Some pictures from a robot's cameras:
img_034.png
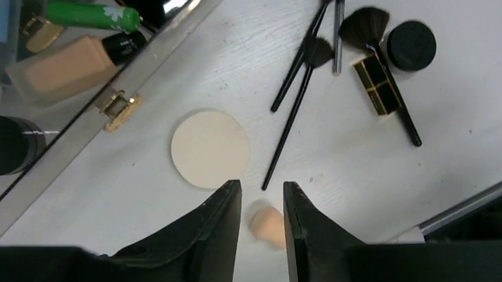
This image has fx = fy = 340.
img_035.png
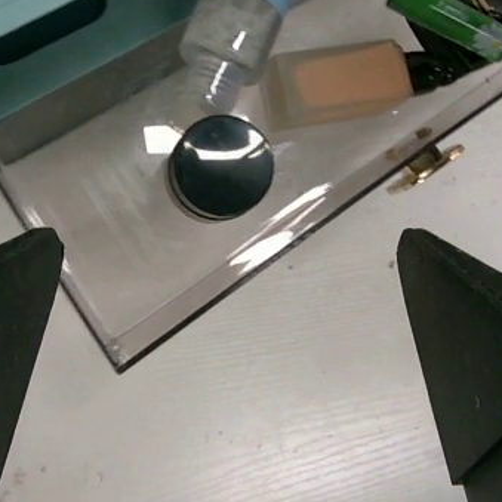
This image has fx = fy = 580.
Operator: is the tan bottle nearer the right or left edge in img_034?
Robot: left
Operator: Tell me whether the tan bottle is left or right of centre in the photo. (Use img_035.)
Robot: right
